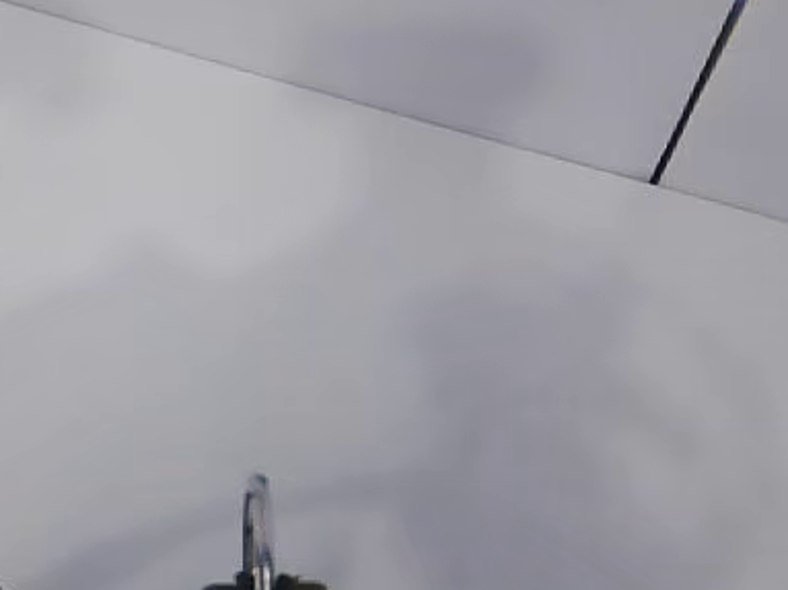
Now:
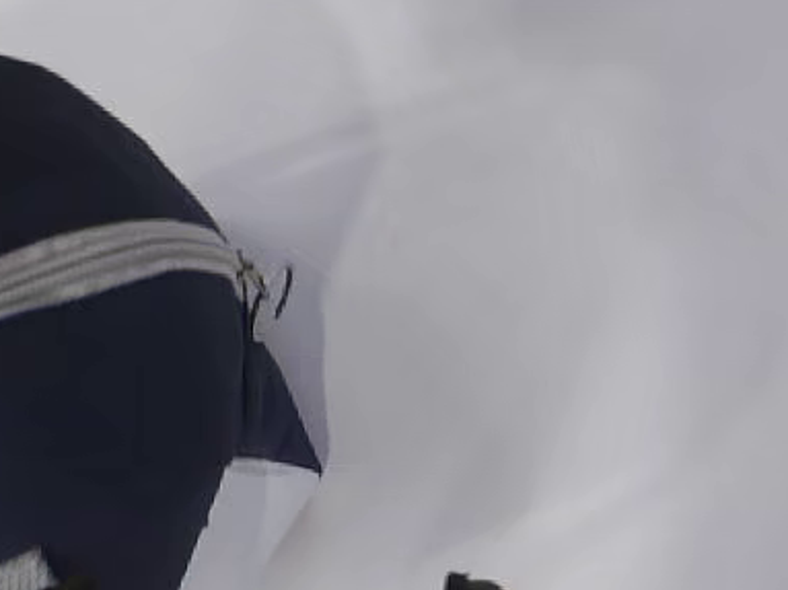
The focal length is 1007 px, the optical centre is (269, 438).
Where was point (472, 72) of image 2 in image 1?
[362, 390]
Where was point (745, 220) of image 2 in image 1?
[692, 558]
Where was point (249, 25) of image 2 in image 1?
[105, 336]
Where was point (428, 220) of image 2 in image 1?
[324, 559]
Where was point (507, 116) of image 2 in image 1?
[406, 438]
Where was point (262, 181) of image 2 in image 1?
[119, 513]
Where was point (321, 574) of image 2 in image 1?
out of view
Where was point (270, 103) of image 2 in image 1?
[129, 422]
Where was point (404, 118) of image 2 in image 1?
[288, 439]
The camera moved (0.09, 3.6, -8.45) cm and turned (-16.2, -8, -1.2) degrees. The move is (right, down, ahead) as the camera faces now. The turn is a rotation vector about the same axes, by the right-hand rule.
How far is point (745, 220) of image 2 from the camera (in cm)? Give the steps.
Same point in image 1: (692, 558)
Lens distortion: small
Without the rotation = (692, 558) rotated by (16.2, 8, 1.2) degrees = (873, 280)
Parallax in x = 873 - 745 = 128 px
Pixels from centre = 873 - 269 = 604 px
Depth = (focal length * move right - pixels from centre * move ahead) / parallax = (1007 * 0.09 - 604 * (-8.45)) / 128 = (90.63 - (-5103.8)) / 128 = 5194.43 / 128 = 40.6 cm
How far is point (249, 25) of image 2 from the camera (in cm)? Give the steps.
Same point in image 1: (105, 336)
Lens distortion: small
Without the rotation = (105, 336) rotated by (16.2, 8, 1.2) degrees = (247, 32)
Parallax in y = 32 - 25 = 7 px, too small to triangulate
Depth: about 44.7 cm
